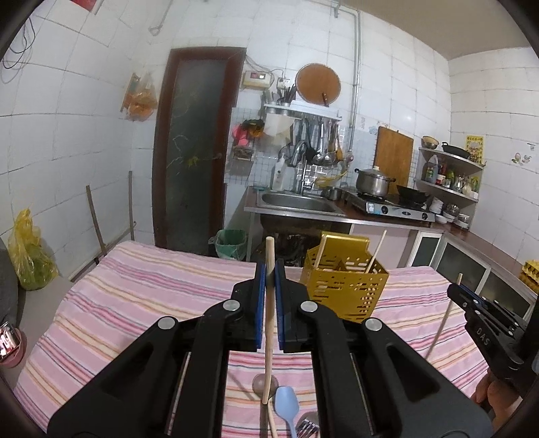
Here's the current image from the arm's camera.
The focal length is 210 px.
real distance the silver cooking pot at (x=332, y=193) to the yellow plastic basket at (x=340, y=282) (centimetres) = 129.7
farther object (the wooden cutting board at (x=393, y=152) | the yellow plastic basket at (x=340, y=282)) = wooden cutting board
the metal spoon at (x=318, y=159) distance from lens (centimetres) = 143.6
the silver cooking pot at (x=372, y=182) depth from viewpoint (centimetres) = 124.6
